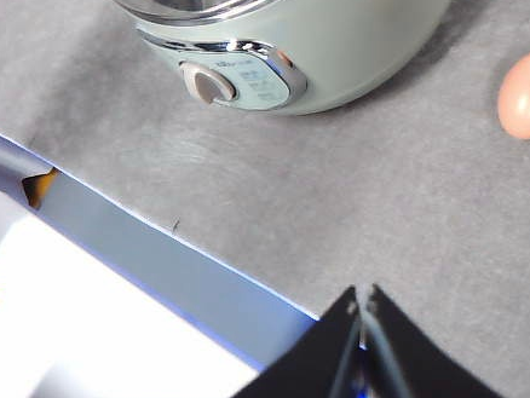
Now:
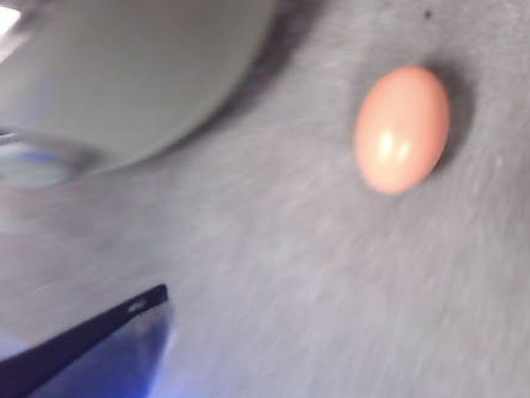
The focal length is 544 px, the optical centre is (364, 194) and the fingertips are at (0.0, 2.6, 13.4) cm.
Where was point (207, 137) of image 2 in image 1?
[373, 103]
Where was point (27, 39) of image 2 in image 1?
out of view
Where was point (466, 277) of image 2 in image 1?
out of view
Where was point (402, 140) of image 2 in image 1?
out of view
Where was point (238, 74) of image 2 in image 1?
[412, 54]
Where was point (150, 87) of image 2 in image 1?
[362, 39]
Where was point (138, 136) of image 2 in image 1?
[339, 78]
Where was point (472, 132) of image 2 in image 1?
out of view
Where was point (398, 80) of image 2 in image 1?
out of view
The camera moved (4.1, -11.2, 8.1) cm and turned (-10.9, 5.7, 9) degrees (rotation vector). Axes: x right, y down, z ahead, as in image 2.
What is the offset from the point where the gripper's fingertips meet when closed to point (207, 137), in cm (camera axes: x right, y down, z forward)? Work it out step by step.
In image 1: (373, 103)
Lens distortion: small
Corrected for the turn = (373, 103) rotated by (10.9, -5.7, -9) degrees = (294, -5)
Shift in y = -5 − 137 = -142 px
Pixels from centre = -5 − 194 = -199 px
Depth = (focal length × move down − pixels from centre × move ahead) / shift = (544 × (-11.2) − (-199) × 8.1) / (-142) = (-6092.8 − (-1611.9)) / (-142) = -4480.9 / (-142) = 31.6 cm
Right of the camera = (x − centre x) × depth / focal length = (207 − 364) × 31.6 / 544 = -9.1 cm
Down from the camera = (y − centre y) × depth / focal length = (137 − 194) × 31.6 / 544 = -3.3 cm
Offset = (right, down, depth) − fingertips = (-9.1, -3.3, 31.6) − (0.0, 2.6, 13.4) = (-9.1, -5.9, 18.2) cm
Between the fingers? no
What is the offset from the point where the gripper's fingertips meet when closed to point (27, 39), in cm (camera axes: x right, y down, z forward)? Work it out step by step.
In image 1: out of view, so can't triangulate
Depth ≈ 18.8 cm
Right of the camera = (x − centre x) × depth / focal length = (27 − 364) × 18.8 / 544 = -11.6 cm
Down from the camera = (y − centre y) × depth / focal length = (39 − 194) × 18.8 / 544 = -5.4 cm
Offset = (right, down, depth) − fingertips = (-11.6, -5.4, 18.8) − (0.0, 2.6, 13.4) = (-11.6, -8.0, 5.4) cm
Between the fingers? no
